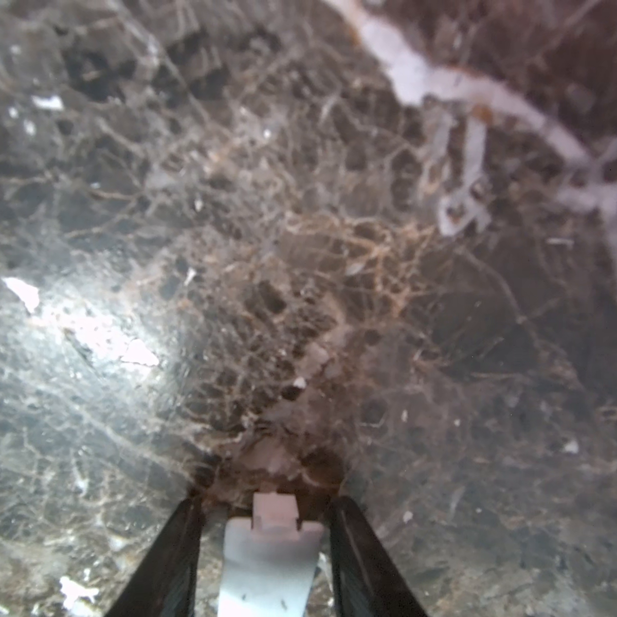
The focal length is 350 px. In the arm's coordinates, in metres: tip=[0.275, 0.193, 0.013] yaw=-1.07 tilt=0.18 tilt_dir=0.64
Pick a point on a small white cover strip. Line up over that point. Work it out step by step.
Small white cover strip: at (270, 566)
Going straight down, the gripper lands at: (258, 517)
Offset right in the picture ≈ 0.004 m
Offset up in the picture ≈ -0.008 m
Picture right, in the arm's axes = (cos(yaw), sin(yaw)) = (cos(-1.07), sin(-1.07)) = (0.480, -0.877)
Picture up, in the arm's axes = (-sin(yaw), cos(yaw)) = (0.877, 0.480)
Move = offset right · picture right + offset up · picture up = 0.004 · (0.480, -0.877) + (-0.008) · (0.877, 0.480) = (-0.005, -0.007) m
New position = tip + move = (0.275, 0.193) + (-0.005, -0.007) = (0.270, 0.186) m
Length of the move = √((-0.005)² + (-0.007)²) = 0.009 m
Lined up to begin with (within 0.02 m)? 0.009 < 0.02, so yes
